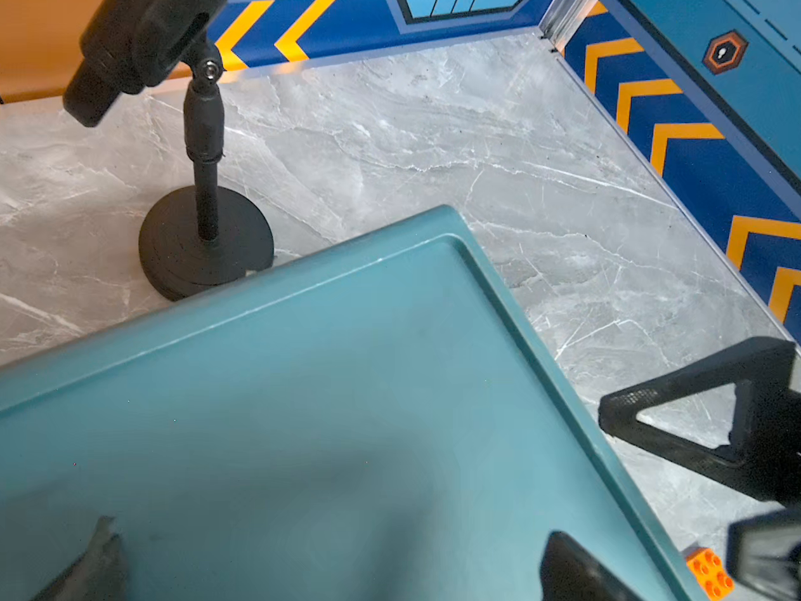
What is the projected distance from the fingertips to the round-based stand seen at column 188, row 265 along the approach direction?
27 centimetres.
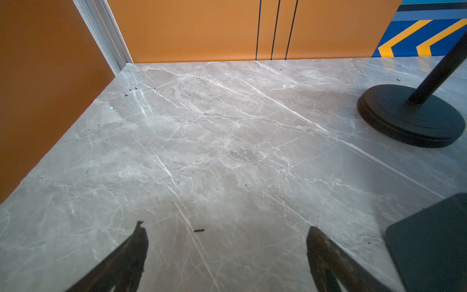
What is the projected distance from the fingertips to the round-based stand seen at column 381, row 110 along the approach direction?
16 centimetres.
